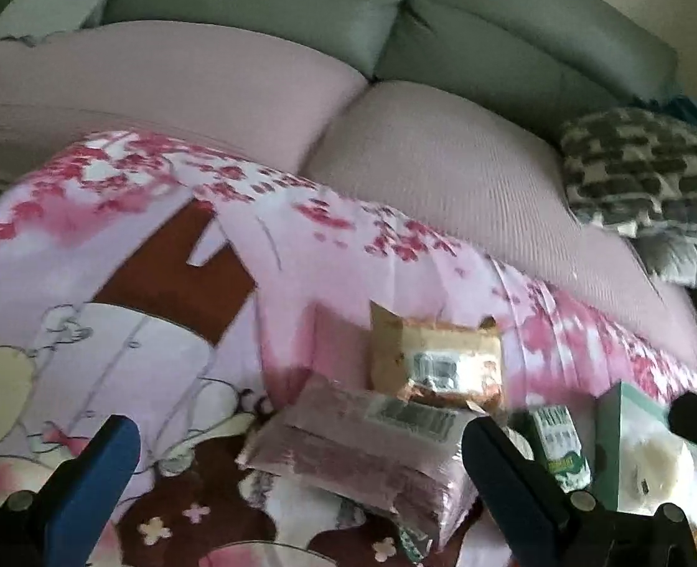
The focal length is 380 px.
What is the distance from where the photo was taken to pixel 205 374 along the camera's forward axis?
178 mm

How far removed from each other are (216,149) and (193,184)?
11.3cm

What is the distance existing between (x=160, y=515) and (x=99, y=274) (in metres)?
0.14

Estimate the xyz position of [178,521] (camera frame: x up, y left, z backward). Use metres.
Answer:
(-0.106, 0.073, -0.134)

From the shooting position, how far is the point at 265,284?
232 mm

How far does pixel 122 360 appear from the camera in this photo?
0.16 m

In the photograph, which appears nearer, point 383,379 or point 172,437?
point 172,437

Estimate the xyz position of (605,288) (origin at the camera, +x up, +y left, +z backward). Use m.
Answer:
(0.001, -0.320, -0.396)

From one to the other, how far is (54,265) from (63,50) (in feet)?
2.11

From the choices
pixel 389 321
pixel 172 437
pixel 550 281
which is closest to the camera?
pixel 172 437

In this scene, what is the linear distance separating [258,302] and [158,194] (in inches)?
4.90

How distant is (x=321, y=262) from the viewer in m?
0.27

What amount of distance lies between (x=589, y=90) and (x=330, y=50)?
626mm

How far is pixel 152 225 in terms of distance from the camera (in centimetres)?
23.3

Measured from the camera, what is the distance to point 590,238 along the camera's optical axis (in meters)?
0.44

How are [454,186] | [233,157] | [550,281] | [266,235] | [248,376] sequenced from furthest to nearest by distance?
[454,186] → [550,281] → [233,157] → [266,235] → [248,376]

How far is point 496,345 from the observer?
0.22m

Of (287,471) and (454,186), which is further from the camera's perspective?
(454,186)

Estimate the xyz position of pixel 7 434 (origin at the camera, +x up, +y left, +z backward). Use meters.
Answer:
(-0.070, 0.159, -0.115)

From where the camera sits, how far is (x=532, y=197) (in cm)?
45.7

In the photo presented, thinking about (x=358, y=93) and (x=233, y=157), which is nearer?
(x=233, y=157)

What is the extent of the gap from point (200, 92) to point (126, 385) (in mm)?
430

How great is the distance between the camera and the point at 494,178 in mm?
460
